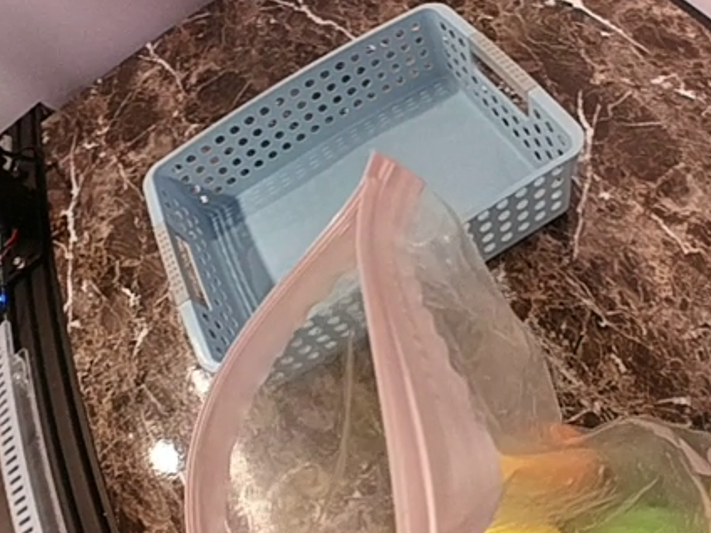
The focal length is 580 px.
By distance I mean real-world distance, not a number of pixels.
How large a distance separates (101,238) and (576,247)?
0.461 metres

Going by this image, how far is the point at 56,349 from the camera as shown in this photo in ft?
1.700

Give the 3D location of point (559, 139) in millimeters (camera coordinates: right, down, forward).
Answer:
(139, -88, 372)

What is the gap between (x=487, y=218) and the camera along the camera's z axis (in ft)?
1.199

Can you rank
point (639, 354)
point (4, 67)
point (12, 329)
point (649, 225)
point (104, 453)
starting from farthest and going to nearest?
1. point (4, 67)
2. point (12, 329)
3. point (104, 453)
4. point (649, 225)
5. point (639, 354)

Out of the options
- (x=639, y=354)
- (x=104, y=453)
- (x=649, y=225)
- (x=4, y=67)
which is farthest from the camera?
(x=4, y=67)

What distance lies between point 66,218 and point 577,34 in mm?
582

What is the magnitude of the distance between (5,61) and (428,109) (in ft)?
2.002

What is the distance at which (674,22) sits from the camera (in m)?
0.475

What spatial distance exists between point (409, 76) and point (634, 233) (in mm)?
242

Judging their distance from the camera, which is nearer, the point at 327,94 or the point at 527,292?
the point at 527,292

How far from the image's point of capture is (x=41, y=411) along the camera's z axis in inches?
19.41

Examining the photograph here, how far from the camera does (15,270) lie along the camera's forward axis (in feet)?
1.907

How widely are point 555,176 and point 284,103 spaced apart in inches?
9.26

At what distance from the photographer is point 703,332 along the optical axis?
349 mm

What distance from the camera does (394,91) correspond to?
1.665 ft

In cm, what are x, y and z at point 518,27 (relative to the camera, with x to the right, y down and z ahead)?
(16.0, -24.1, 52.7)

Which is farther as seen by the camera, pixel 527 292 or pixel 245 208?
pixel 245 208

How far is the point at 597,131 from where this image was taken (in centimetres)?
44.6

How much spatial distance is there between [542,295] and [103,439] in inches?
15.15

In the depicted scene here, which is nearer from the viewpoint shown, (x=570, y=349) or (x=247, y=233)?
(x=570, y=349)

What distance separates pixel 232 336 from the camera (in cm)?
41.9

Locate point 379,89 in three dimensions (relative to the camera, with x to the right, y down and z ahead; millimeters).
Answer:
(21, -159, 501)
